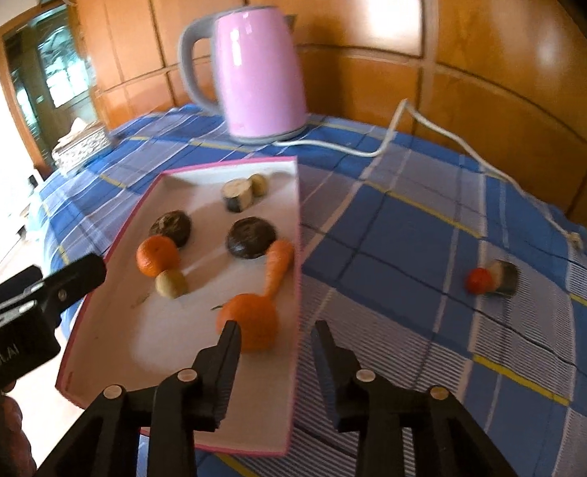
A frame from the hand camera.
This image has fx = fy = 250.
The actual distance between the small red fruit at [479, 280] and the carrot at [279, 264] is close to 18.4 cm.
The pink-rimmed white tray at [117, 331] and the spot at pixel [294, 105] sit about 39.1 cm from each other.
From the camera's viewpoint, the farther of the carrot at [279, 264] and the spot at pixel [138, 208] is the spot at pixel [138, 208].
